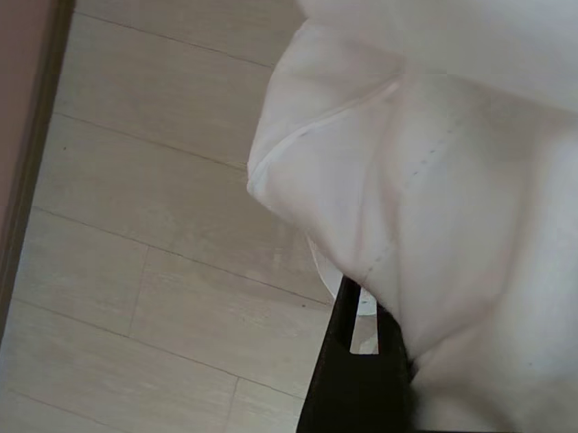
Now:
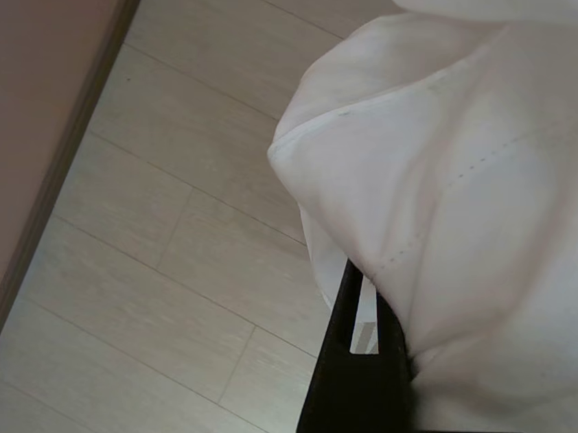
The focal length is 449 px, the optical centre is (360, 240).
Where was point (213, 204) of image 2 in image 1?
[172, 259]
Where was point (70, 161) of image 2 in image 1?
[21, 241]
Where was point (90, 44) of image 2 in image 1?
[16, 120]
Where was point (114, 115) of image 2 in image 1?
[56, 187]
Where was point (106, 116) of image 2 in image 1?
[48, 189]
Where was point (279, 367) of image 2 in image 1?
[269, 415]
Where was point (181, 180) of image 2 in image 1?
[136, 240]
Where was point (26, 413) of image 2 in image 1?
out of view
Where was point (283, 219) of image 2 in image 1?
[246, 263]
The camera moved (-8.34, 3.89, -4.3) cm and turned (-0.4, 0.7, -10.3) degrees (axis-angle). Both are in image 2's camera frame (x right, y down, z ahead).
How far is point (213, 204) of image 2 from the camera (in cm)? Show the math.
Match in image 1: (172, 259)
Lens distortion: small
With the camera's turn undone = (172, 259) rotated by (0.4, -0.7, 10.3) degrees = (165, 221)
Parallax in x = 165 - 213 = -48 px
Pixels from centre = 165 - 360 = -195 px
Depth = (focal length × move right - pixels from centre × move ahead) / parallax = (449 × (-8.34) - (-195) × (-4.3)) / (-48) = (-3744.66 - 838.5) / (-48) = -4583.16 / (-48) = 95.5 cm
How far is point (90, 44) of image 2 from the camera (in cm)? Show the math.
Match in image 1: (16, 120)
Lens distortion: too large to triangulate
Estimated depth ≈ 90.0 cm
